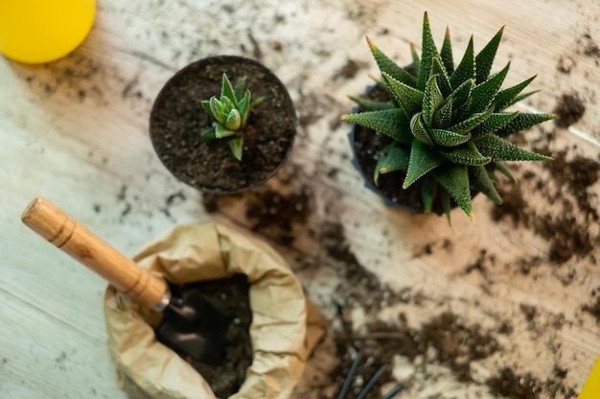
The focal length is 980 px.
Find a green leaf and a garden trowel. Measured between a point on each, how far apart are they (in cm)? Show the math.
Green leaf: pixel (505, 149), depth: about 58.1 cm
Garden trowel: pixel (138, 284), depth: about 62.3 cm
Gap in the image plane: about 23.9 cm
Depth gap = 62.3 - 58.1 = 4.2 cm
Straight-line distance = sqrt(gap in the image plane^2 + depth gap^2) = sqrt(23.9^2 + 4.2^2) = 24.3 cm
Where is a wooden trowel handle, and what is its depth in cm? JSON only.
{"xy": [94, 252], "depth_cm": 58.7}
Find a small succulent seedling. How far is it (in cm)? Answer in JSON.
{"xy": [448, 121], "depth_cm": 57.6}
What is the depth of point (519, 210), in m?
0.700
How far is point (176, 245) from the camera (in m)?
0.666
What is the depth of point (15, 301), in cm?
68.5
